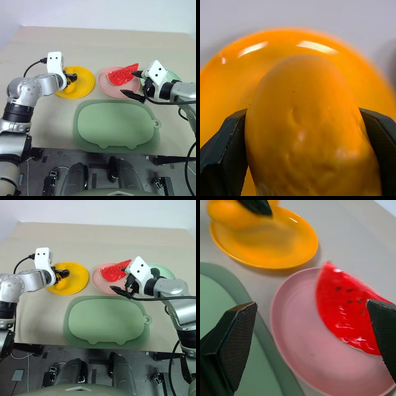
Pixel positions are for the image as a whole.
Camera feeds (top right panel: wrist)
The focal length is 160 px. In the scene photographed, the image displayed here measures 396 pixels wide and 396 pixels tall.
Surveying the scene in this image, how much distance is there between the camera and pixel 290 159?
0.197ft

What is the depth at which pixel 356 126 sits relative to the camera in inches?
2.77

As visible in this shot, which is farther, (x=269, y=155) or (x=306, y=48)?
(x=306, y=48)

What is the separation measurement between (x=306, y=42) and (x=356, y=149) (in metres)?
0.15

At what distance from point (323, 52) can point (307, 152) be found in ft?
0.49

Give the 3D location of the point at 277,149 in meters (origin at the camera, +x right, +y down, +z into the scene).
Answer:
(-0.008, 0.020, 0.061)

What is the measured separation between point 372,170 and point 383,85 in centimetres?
14.3

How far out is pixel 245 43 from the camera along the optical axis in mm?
165

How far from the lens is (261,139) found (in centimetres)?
6.5

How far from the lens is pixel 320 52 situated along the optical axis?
0.621 feet

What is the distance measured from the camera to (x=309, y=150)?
6.1 centimetres

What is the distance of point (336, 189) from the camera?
2.37 inches

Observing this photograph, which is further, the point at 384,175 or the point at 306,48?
the point at 306,48

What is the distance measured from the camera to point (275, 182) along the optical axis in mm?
62

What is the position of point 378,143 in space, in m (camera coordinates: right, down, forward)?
(0.035, 0.020, 0.070)
